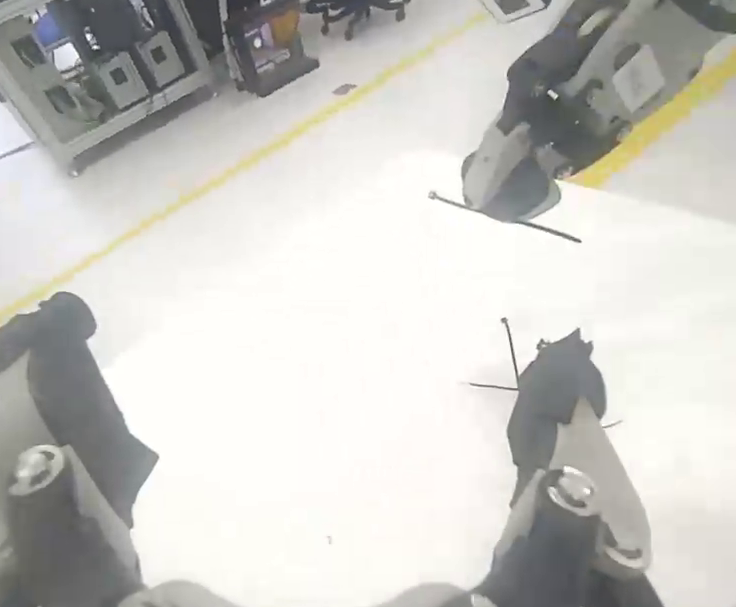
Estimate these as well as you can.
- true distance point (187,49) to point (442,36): 1.66 m
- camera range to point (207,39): 3.00 m
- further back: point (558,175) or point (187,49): point (187,49)
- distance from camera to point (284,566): 0.35 m
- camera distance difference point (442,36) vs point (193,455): 2.52 m
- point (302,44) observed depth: 3.36 m
